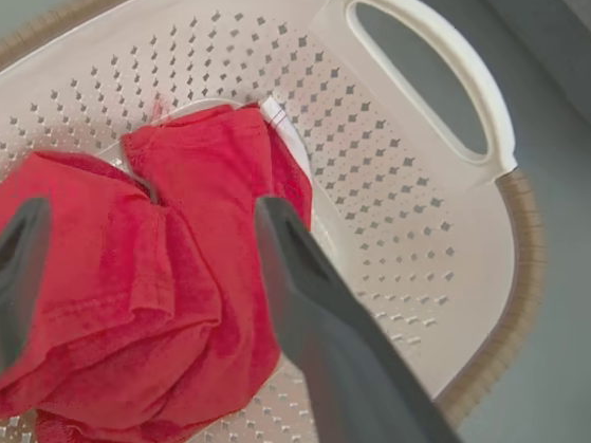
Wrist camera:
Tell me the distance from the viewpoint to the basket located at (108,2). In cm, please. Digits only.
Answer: 22
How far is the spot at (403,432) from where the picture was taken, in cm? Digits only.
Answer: 7
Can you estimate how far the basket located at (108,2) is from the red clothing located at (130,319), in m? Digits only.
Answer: 0.16
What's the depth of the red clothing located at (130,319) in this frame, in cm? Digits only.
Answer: 25
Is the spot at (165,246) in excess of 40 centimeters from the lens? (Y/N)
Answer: N
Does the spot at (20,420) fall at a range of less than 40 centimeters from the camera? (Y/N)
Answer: Y
